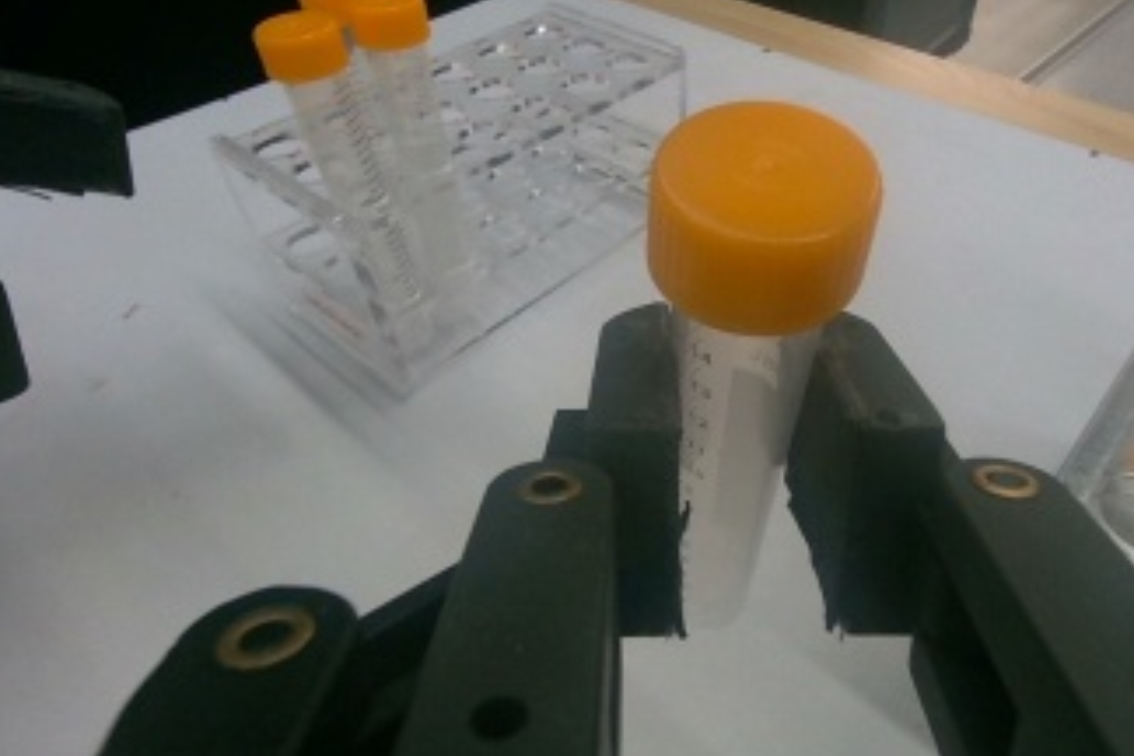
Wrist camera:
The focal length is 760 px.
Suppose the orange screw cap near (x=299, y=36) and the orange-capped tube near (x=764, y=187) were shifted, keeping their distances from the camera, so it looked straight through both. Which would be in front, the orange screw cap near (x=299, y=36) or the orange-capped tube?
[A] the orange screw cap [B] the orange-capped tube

[B] the orange-capped tube

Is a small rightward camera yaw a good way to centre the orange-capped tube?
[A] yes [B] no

[A] yes

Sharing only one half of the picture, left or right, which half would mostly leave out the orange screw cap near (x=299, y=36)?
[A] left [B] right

[B] right

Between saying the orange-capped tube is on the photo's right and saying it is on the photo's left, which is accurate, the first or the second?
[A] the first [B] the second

[A] the first

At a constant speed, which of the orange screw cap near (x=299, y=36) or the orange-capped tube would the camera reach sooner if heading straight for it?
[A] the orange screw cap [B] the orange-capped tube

[B] the orange-capped tube

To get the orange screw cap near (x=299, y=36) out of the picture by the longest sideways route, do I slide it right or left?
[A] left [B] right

[B] right

